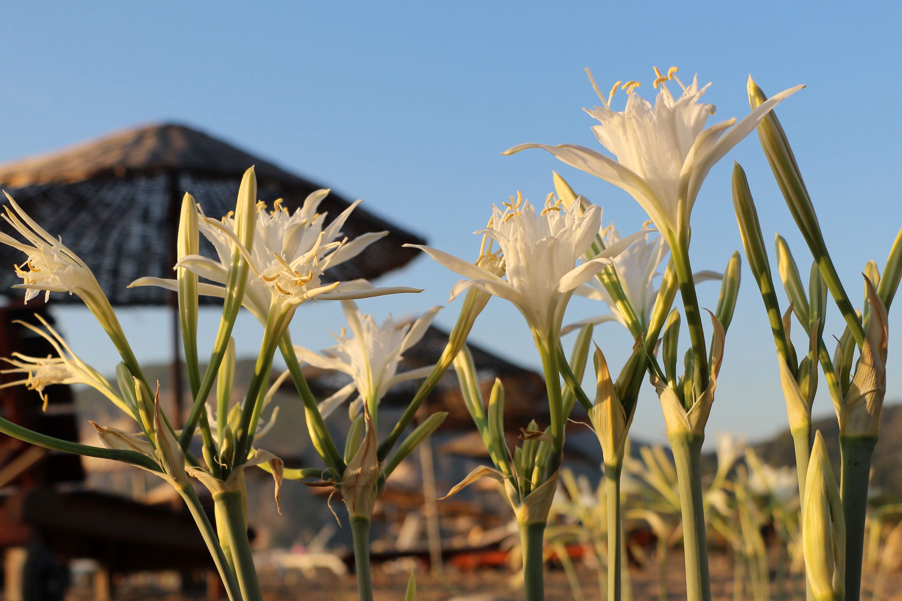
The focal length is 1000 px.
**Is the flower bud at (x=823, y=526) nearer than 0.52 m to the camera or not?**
yes

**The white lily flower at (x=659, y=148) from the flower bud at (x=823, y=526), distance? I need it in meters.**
approx 0.170 m

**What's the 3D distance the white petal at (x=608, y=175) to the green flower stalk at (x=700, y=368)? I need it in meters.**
My estimate is 0.091 m.

